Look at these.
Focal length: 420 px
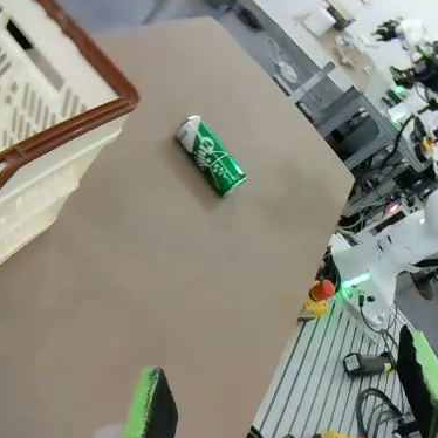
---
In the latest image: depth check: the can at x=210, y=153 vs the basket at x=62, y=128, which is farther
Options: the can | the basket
the can
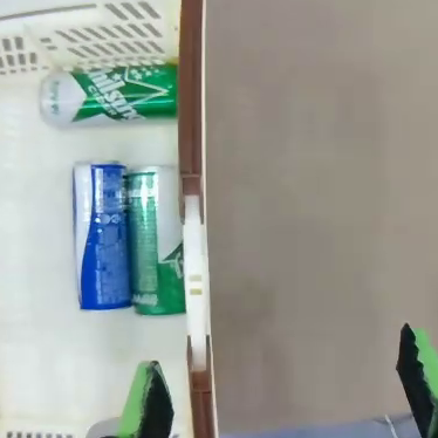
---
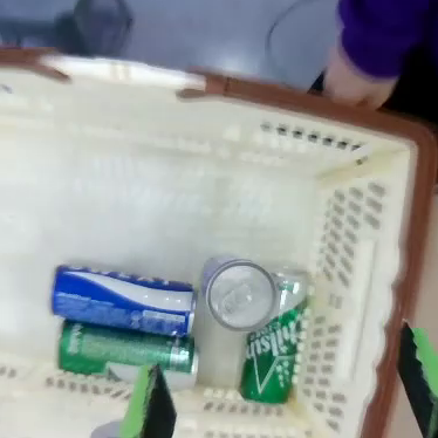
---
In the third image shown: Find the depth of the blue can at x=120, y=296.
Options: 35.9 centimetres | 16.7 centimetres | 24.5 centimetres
35.9 centimetres
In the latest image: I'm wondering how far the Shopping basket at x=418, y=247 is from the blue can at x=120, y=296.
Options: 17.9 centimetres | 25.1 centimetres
25.1 centimetres
